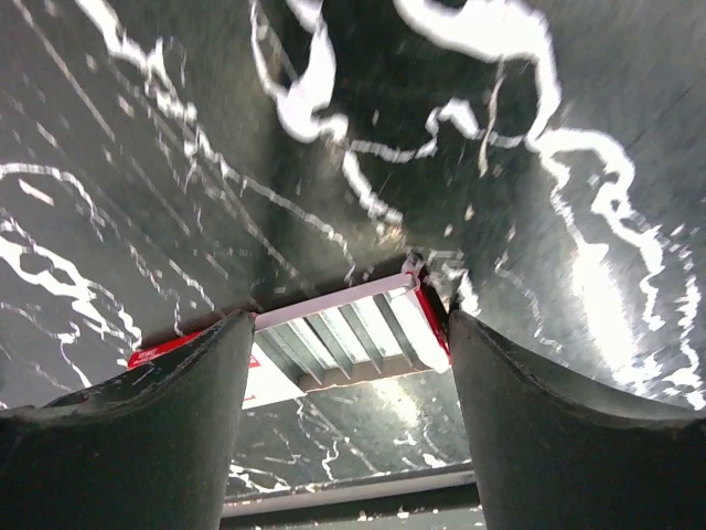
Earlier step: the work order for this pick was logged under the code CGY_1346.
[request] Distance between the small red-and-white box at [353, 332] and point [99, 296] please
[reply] Approx. 4.0 inches.
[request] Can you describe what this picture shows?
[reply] Seen from above, a gripper's two dark fingers are at either side of a red and white box with silvery strips inside, over a shiny black marble-patterned surface.
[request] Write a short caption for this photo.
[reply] Two dark gripper fingers close around a small box on a black surface with white veins.
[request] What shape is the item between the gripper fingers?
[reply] A rectangular box
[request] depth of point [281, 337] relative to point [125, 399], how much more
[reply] Approx. 3.4 inches.
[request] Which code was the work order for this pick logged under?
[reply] The work order was logged under CGY_1346.
